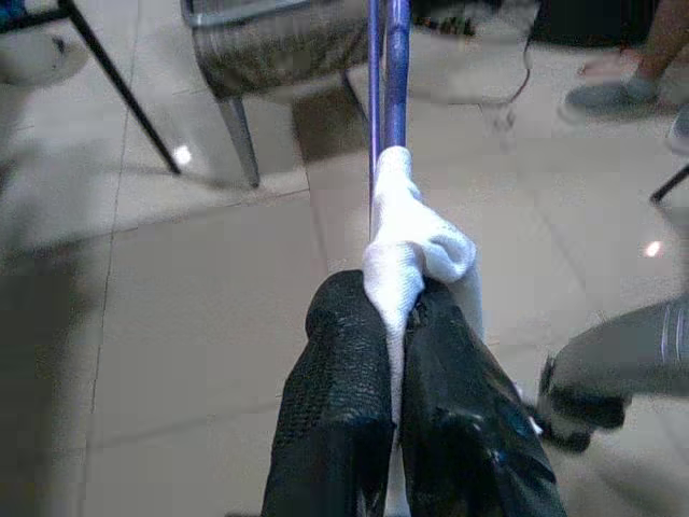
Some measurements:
1. What's the length of the vector from the cloth at x=415, y=242 to the point at x=371, y=263 (centimeters)?
0.9 cm.
2. Does the camera see the point at x=94, y=245 from a shorter distance than the cloth at x=415, y=242?
No.
3. In this image, is the point at x=150, y=425 over 40 cm away from the camera?
Yes.
4. What's the as-the-crow-flies distance from the point at x=150, y=425 to the point at x=94, y=245 (centimeters)?
51.2 cm.
5. I need the actual distance from the point at x=443, y=236 to the point at x=561, y=235, not the on-screen one. (Unit: centimeters)
108.2 cm.
6. How far off is the point at x=371, y=263 from whoever took this picture (centimeters)?
7.8 cm.
